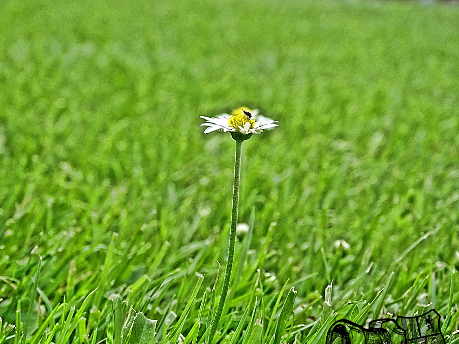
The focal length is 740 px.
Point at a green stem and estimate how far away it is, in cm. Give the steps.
Position in the image: (231, 243)
Opposite edges: (211, 343), (242, 141)
Apparent span = √((242 - 211)² + (343 - 141)²) = 204 px
Actual span ≈ 5.5 cm
Depth = focal length · actual span / apparent span = 740 · 5.5 / 204 = 20.0 cm
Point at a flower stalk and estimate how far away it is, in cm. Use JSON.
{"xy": [240, 133], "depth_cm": 19.5}
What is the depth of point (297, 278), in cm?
27.5
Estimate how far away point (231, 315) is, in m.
0.23
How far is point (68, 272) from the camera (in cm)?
25.6
